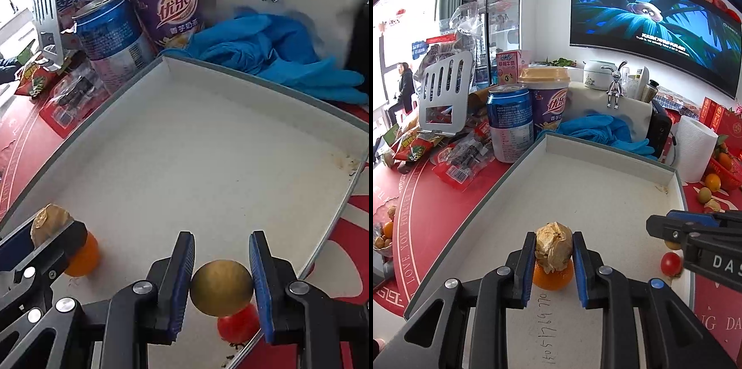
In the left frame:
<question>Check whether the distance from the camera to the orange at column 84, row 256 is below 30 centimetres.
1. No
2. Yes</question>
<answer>2. Yes</answer>
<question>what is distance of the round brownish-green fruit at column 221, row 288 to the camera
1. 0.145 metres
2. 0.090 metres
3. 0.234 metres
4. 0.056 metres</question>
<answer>2. 0.090 metres</answer>
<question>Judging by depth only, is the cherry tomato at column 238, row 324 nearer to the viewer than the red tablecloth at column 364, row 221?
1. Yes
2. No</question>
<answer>1. Yes</answer>
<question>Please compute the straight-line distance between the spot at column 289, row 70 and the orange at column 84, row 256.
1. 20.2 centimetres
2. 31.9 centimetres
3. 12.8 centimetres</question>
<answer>1. 20.2 centimetres</answer>
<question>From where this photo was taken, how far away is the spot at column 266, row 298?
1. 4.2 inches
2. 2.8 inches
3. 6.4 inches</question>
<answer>2. 2.8 inches</answer>
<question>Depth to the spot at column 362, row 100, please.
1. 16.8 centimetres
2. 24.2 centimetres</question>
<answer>1. 16.8 centimetres</answer>
